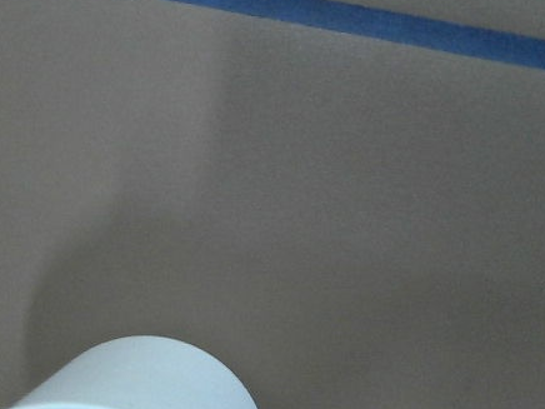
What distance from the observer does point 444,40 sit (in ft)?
0.687

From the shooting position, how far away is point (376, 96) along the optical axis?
0.210 metres

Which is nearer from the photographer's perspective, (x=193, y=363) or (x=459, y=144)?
(x=193, y=363)

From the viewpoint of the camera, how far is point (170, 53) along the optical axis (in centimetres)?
21.1

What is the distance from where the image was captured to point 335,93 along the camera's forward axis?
210 millimetres

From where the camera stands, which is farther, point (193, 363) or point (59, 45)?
point (59, 45)

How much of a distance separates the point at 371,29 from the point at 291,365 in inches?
4.87

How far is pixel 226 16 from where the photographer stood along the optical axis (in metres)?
0.210

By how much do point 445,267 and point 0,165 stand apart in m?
0.168

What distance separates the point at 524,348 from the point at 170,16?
174 mm

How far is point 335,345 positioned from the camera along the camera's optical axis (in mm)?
211

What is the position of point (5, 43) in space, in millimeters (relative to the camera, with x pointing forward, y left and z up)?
(211, 99, 60)

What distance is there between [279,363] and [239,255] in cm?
4.3

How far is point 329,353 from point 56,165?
12.2 centimetres

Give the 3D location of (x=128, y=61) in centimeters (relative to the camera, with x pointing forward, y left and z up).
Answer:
(21.1, 5.3, 5.2)

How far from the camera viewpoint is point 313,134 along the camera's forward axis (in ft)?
0.690

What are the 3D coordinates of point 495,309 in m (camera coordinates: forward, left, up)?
(0.210, -0.079, -0.038)

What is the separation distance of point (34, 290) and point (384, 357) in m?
0.133

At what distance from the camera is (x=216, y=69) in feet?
0.690

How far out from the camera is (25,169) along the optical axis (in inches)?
8.32
